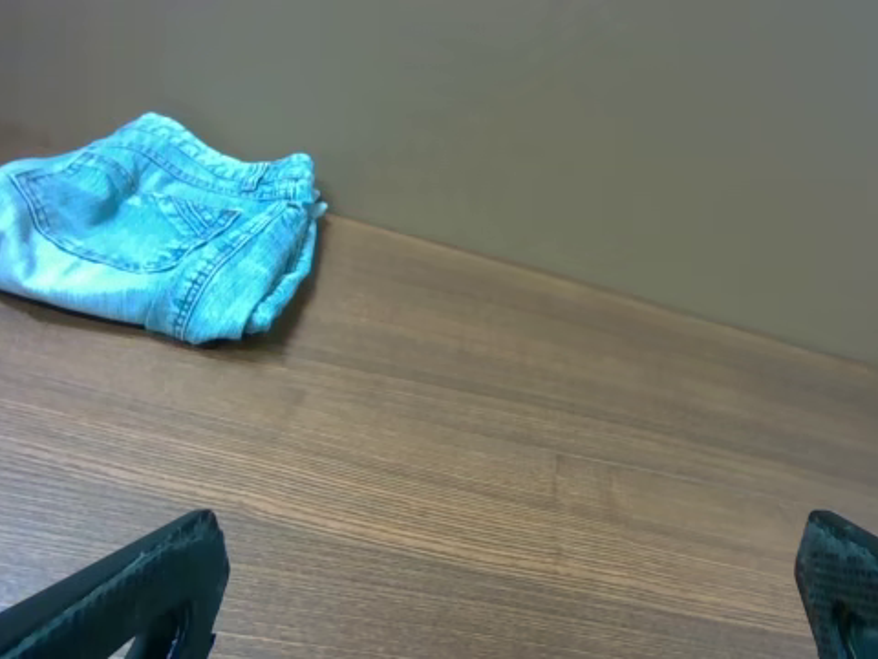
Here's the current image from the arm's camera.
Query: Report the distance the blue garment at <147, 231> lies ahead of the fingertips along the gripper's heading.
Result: 337 millimeters
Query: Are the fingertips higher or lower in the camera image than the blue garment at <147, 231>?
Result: lower
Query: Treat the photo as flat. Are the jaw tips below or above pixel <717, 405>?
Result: below
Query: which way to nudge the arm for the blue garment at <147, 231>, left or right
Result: left
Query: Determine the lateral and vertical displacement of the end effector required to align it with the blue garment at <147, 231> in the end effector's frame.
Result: 264 millimeters left, 49 millimeters down
